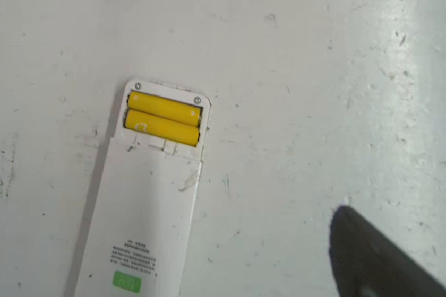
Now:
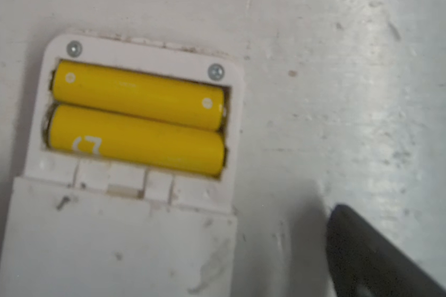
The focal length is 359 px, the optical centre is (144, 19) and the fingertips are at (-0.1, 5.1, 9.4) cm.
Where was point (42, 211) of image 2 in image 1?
[121, 152]
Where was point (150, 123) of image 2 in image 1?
[168, 120]
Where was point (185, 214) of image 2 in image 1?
[179, 158]
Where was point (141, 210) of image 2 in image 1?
[161, 155]
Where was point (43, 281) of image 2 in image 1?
[119, 181]
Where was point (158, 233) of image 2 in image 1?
[168, 165]
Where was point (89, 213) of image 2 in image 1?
[140, 154]
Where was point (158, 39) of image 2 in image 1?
[174, 84]
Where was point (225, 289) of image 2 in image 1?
[194, 191]
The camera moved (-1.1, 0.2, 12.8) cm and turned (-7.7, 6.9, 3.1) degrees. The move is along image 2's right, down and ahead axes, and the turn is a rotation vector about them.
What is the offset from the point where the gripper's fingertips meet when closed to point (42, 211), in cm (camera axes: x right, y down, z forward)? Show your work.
Match in image 1: (121, 152)
Lens distortion: small, but non-square pixels can throw off triangulation
Depth ≈ 8.7 cm
Right of the camera ≈ -2.5 cm
Down from the camera ≈ 4.4 cm
Offset = (right, down, depth) - fingertips = (-2.5, 4.4, 8.7) - (-0.1, 5.1, 9.4) = (-2.4, -0.7, -0.7) cm
Between the fingers? maybe
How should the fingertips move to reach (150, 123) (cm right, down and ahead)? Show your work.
Match in image 1: (168, 120)
Lens distortion: small, but non-square pixels can throw off triangulation
Depth ≈ 9.2 cm
Right of the camera ≈ 0.1 cm
Down from the camera ≈ 2.5 cm
Offset = (right, down, depth) - fingertips = (0.1, 2.5, 9.2) - (-0.1, 5.1, 9.4) = (0.2, -2.6, -0.2) cm
Between the fingers? no
